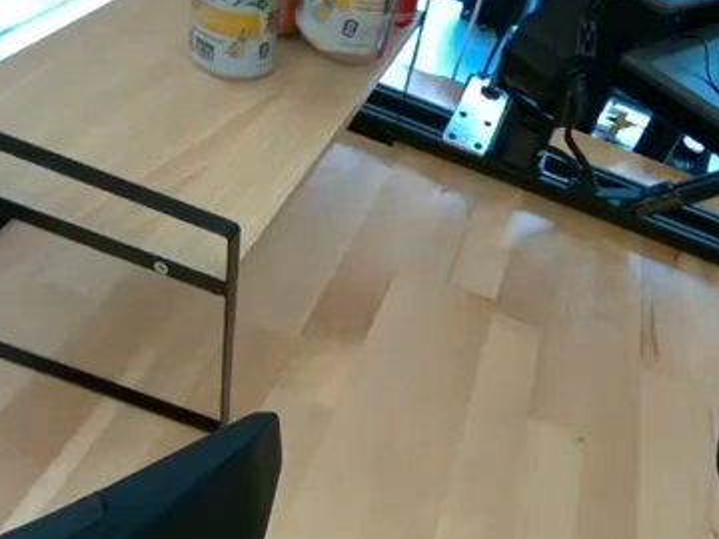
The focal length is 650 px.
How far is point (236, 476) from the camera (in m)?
0.088
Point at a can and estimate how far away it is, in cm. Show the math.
Pixel: (220, 18)
Edges: (192, 18), (276, 18)
Span in the image = 276 - 192 = 84 px
Physical span ~ 5.3 cm
Depth = focal length * physical span / span in the image = 650 * 5.3 / 84 = 41.0 cm
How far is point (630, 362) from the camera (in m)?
0.580
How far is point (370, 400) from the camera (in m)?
0.478
